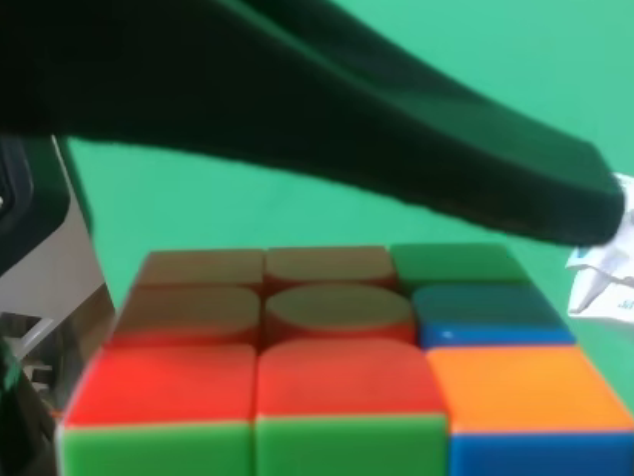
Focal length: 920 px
Q: Could you check which is nearer to the camera, the point at (x=51, y=346) or the point at (x=191, y=125)?
A: The point at (x=191, y=125)
Q: How much is the distance from the point at (x=260, y=244) to the point at (x=381, y=29) in inches?
A: Approx. 4.6 inches
Q: Roughly how far is the point at (x=51, y=346) from the point at (x=191, y=125) in the actual scene in inches?
A: Approx. 48.5 inches
Q: How far apart, point to point, are the point at (x=553, y=105) and the point at (x=376, y=152) in inches?
A: Approx. 11.6 inches
Q: Which sits closer to the camera, the point at (x=381, y=29) or the point at (x=376, y=152), in this frame?
A: The point at (x=376, y=152)
Q: For this image, determine the depth of the point at (x=260, y=244). Answer in inches.
A: Approx. 17.4 inches
Q: quick check: the point at (x=553, y=105) or the point at (x=188, y=115) closer to cam?
A: The point at (x=188, y=115)
